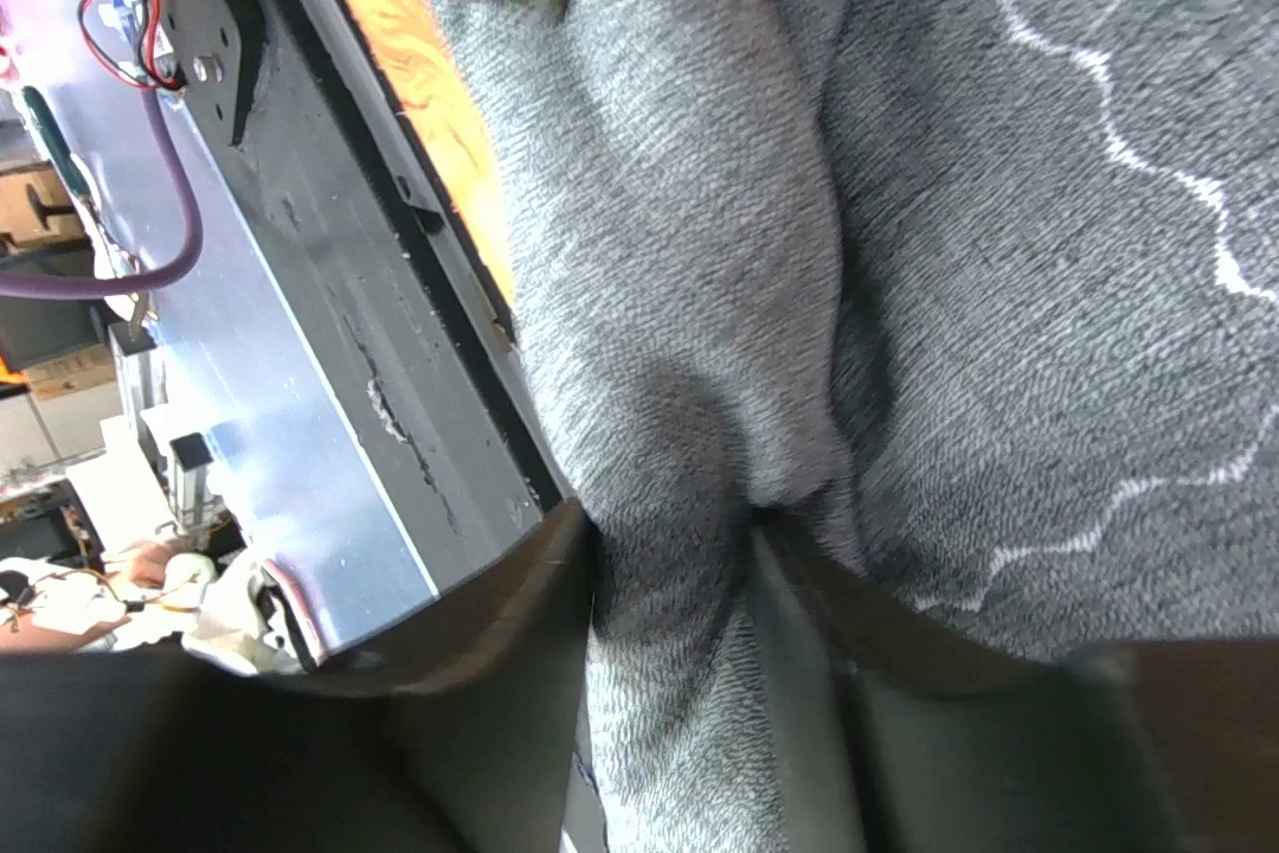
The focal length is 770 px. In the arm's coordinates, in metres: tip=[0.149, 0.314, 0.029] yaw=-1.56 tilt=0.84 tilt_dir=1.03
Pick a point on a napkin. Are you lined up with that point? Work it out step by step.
Napkin: at (681, 551)
Going straight down, the gripper lands at: (745, 472)
Gap right in the image: about 0.018 m (measured parallel to the ground, though from here the point appears left of the landing spot)
Gap up in the image: about 0.010 m (measured parallel to the ground, though from here the point appears below the landing spot)
Image right, in the arm's axes = (cos(yaw), sin(yaw)) = (cos(-1.56), sin(-1.56)) = (0.011, -1.000)
Image up, in the arm's axes = (-sin(yaw), cos(yaw)) = (1.000, 0.011)
Move = gap right * image right + gap up * image up = 0.018 * (0.011, -1.000) + 0.010 * (1.000, 0.011) = (0.010, -0.018) m
Target = tip + move = (0.149, 0.314) + (0.010, -0.018) = (0.159, 0.296) m
Distance to move = sqrt(0.010^2 + (-0.018)^2) = 0.021 m
Lined up (within 0.02 m)? 0.021 >= 0.02, so no
